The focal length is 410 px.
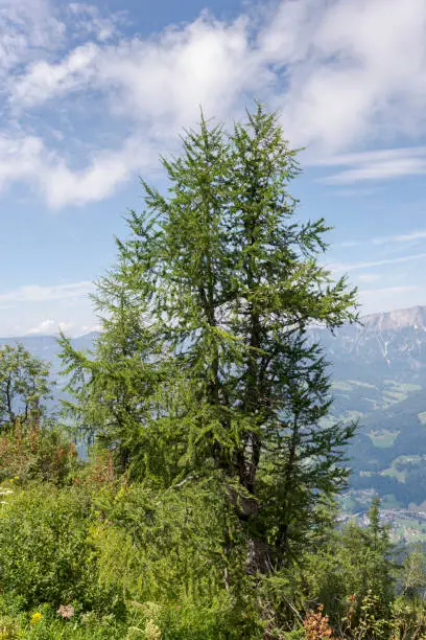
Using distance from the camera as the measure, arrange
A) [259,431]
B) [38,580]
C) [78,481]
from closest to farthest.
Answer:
[38,580], [259,431], [78,481]

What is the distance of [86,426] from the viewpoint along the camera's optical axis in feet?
46.6

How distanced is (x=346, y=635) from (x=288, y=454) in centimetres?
507

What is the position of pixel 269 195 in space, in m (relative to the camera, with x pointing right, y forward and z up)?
(1.15, 8.21, 2.51)

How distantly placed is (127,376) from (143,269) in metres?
2.19

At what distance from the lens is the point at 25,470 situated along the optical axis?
1405 centimetres

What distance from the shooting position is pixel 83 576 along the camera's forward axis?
22.9 ft

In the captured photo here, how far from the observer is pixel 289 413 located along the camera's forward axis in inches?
364

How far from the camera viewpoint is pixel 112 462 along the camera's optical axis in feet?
43.1

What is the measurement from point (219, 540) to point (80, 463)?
10.4 metres

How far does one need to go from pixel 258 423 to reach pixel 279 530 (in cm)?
282

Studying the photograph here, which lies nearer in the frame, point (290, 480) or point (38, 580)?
point (38, 580)

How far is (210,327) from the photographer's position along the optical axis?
7691 mm

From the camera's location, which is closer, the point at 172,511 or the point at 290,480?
the point at 172,511

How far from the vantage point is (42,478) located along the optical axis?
14234mm

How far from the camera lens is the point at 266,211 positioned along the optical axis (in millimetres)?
8797

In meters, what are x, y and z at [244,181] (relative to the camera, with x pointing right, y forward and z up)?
(0.70, 8.91, 3.03)

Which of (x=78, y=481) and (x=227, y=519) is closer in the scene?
(x=227, y=519)

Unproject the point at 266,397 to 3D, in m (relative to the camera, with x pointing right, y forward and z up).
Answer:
(1.16, 8.82, -1.68)

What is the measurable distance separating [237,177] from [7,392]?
29268 mm

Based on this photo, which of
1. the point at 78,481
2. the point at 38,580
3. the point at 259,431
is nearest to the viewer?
the point at 38,580

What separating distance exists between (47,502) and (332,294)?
9.20 m

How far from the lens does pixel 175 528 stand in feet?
23.9
